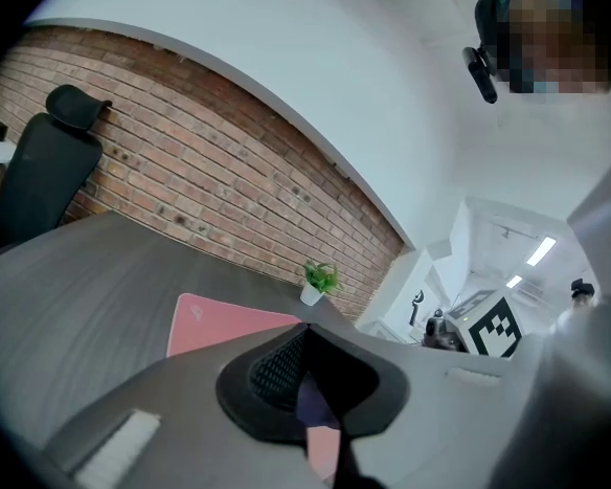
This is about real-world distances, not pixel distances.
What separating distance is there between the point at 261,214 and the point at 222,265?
0.925 ft

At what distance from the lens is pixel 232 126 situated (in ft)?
1.721

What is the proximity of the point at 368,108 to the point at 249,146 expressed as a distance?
24.13 inches

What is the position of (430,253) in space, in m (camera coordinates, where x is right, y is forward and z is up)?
(1.194, 1.274, -0.086)

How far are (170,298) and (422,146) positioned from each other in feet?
5.102

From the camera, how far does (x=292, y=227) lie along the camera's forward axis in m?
0.789

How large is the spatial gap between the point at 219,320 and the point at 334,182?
2.628ft

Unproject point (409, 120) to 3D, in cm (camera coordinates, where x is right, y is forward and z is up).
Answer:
(67.6, 76.2, 81.0)

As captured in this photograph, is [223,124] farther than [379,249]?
No

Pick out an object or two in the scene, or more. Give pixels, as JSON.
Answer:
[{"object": "black office chair", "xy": [44, 162]}]

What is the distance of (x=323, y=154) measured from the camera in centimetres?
74.0

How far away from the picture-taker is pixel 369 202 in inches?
38.66

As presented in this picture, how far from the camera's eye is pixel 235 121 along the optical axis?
0.523m

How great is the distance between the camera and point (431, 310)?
278.0 cm

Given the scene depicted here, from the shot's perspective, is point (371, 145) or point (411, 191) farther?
point (411, 191)

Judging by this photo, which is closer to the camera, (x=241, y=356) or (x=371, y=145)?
(x=241, y=356)

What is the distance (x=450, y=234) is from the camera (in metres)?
1.032

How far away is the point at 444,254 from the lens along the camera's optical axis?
1260 mm
